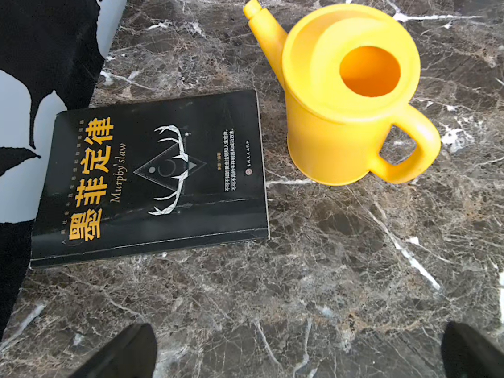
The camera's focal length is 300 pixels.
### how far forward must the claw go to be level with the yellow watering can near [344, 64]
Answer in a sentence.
Depth-wise, along the approach, the yellow watering can lies in front of the fingers by 155 mm.

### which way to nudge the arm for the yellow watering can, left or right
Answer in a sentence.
For alignment with the yellow watering can, the direction of travel is right.

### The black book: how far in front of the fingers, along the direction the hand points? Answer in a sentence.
The forward offset of the black book from the gripper's fingertips along the tool axis is 188 mm.

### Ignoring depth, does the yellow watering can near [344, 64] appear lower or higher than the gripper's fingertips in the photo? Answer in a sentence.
In the photo, the yellow watering can near [344, 64] appears higher than the gripper's fingertips.

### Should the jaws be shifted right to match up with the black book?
no

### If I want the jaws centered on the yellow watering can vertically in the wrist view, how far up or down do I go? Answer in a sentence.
In the gripper frame, the vertical correction needed to align with the yellow watering can is 53 mm up.

